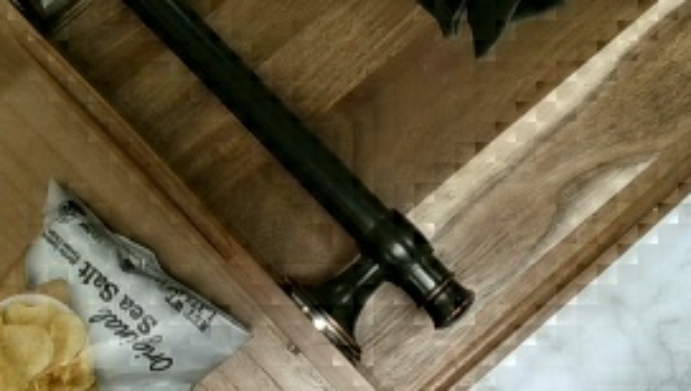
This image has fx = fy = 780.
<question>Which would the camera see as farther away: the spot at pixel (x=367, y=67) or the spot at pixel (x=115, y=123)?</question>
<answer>The spot at pixel (x=367, y=67).</answer>
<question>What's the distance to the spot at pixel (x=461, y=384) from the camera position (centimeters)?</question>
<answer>41.7 centimeters.</answer>
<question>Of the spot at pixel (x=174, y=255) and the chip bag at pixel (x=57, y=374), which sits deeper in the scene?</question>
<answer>The spot at pixel (x=174, y=255).</answer>
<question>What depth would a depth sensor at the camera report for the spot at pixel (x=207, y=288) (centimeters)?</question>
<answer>41.0 centimeters.</answer>
